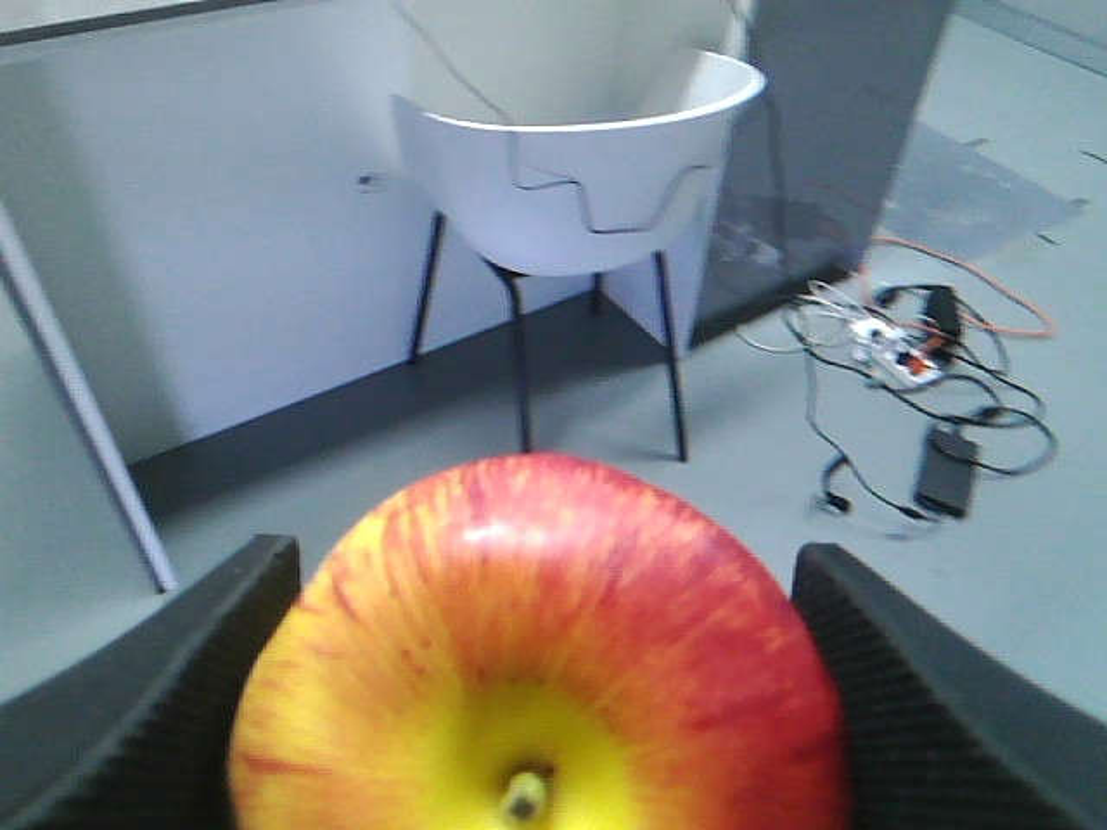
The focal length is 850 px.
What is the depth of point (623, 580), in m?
0.098
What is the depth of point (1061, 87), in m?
3.084
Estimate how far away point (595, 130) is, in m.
1.100
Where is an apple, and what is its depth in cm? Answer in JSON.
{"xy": [537, 644], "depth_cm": 9.5}
